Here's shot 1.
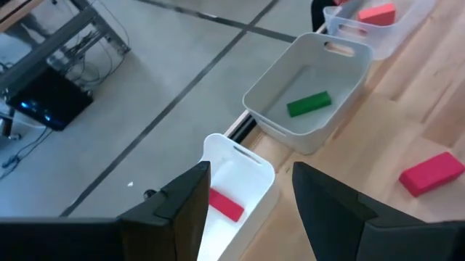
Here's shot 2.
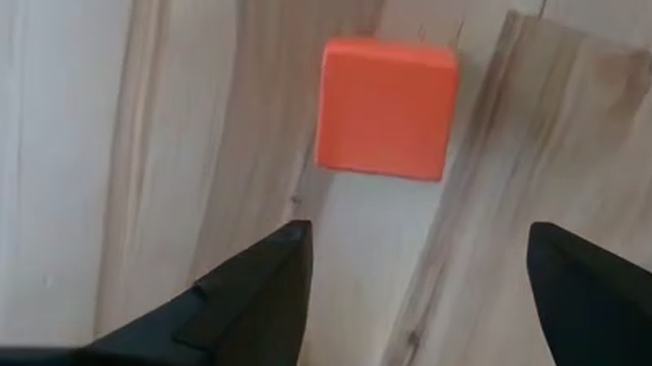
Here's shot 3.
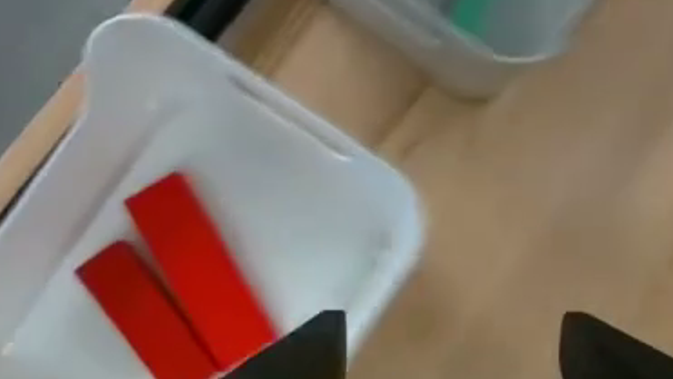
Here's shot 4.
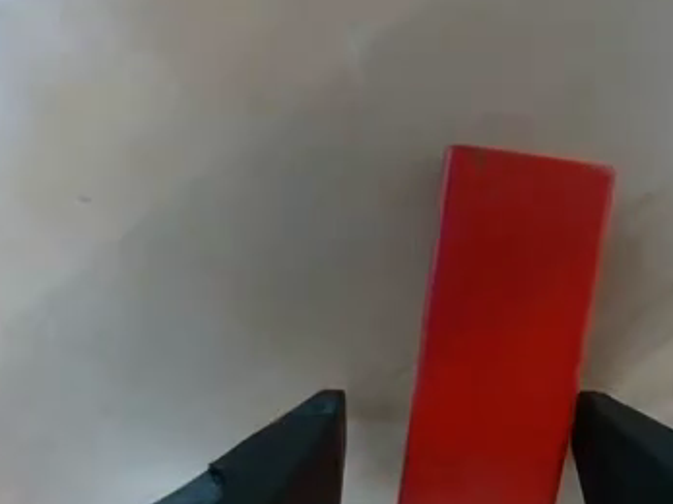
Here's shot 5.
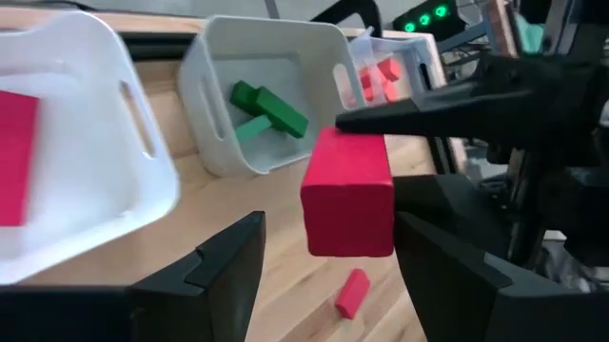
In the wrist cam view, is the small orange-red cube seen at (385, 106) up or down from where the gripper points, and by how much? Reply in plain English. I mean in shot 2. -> Target offset 26 mm up.
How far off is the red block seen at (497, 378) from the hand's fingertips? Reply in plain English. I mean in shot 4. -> Around 18 mm to the red block seen at (497, 378).
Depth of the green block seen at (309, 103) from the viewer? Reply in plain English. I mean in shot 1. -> Roughly 427 mm.
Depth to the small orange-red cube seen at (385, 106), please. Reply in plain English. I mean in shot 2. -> Maybe 119 mm.
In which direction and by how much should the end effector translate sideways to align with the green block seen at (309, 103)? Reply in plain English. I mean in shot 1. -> About 125 mm right, I think.
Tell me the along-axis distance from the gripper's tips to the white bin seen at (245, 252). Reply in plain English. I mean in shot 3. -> About 164 mm along the axis.
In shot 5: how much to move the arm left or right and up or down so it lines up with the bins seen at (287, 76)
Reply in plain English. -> Shift 36 mm left and 38 mm up.
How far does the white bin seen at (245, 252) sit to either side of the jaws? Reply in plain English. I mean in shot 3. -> It's 89 mm left.
